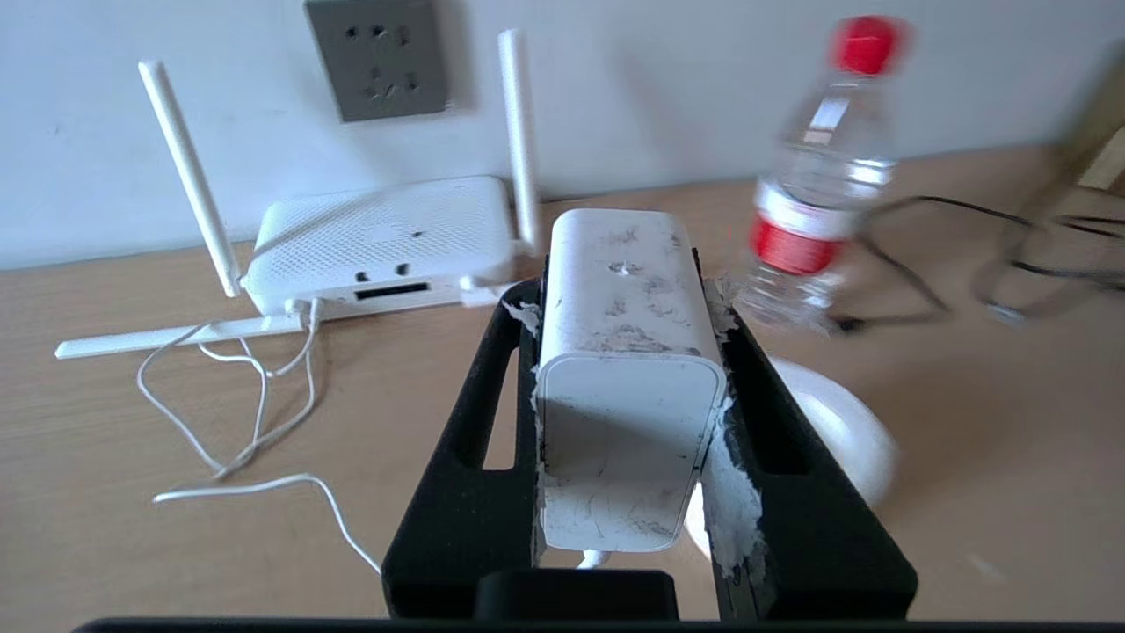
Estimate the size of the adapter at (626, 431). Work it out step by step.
True size ≈ 6.8 cm
Edges: (615, 551), (647, 211)
Apparent size = √((647 - 615)² + (551 - 211)²) = 342 px
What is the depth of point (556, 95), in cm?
50.6
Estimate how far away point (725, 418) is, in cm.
8.9
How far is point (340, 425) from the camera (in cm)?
41.3
